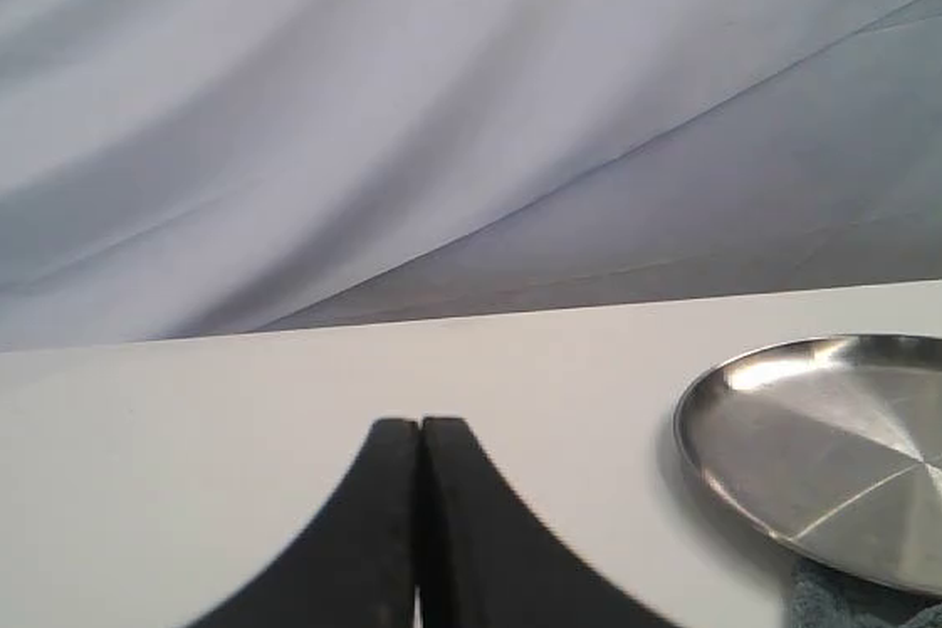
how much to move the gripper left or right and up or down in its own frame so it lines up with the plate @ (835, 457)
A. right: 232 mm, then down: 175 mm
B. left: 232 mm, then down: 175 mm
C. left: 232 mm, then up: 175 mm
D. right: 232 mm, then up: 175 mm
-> A
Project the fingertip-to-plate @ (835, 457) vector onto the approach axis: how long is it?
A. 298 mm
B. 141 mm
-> A
